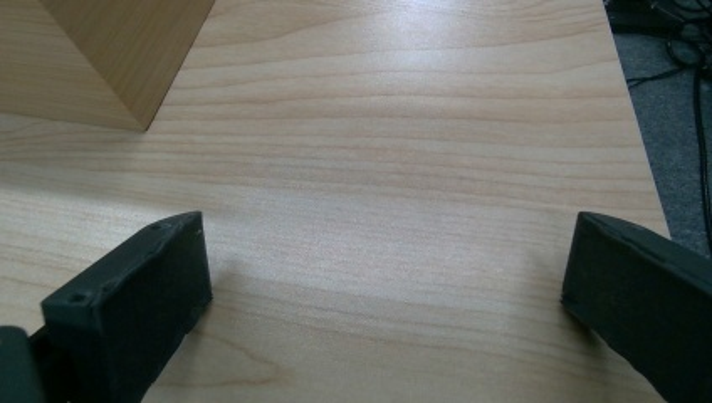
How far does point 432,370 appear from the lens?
0.329 feet

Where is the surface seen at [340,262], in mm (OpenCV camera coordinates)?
(-5, 19, 115)

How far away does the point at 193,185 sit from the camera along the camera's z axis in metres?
0.130

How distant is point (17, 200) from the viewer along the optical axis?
0.430 feet

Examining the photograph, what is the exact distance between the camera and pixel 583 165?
0.419ft

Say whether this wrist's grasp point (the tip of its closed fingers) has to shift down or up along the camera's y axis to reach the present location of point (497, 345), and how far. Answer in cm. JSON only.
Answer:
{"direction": "down", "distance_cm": 3.4}

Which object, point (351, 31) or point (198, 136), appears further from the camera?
point (351, 31)

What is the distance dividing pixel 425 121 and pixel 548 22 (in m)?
0.079

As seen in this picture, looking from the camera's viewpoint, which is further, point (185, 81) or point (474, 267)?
point (185, 81)

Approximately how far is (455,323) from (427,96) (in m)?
0.086

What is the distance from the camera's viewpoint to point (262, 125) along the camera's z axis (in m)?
0.141

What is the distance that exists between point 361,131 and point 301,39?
58mm

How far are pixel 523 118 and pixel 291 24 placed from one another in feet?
0.358

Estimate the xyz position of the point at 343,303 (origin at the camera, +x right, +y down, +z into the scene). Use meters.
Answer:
(-0.004, 0.031, 0.109)

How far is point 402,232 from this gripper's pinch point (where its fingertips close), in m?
0.010

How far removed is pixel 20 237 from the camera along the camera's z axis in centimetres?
12.4

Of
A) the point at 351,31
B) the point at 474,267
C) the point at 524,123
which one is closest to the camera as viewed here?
the point at 474,267

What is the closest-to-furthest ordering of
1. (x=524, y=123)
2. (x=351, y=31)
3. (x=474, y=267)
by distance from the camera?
(x=474, y=267), (x=524, y=123), (x=351, y=31)

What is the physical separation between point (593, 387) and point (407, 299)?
53mm

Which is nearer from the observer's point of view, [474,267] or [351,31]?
[474,267]

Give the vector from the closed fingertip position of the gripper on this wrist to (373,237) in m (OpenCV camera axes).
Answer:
(-0.003, 0.005, 0.006)

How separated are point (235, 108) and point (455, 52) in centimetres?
9.4

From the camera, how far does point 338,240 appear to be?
0.118m

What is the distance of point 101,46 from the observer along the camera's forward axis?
119mm

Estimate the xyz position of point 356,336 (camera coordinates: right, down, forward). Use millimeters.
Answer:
(0, 39, 105)

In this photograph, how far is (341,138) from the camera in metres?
0.136

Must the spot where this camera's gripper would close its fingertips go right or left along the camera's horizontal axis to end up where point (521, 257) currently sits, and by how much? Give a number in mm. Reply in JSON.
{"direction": "right", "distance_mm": 43}
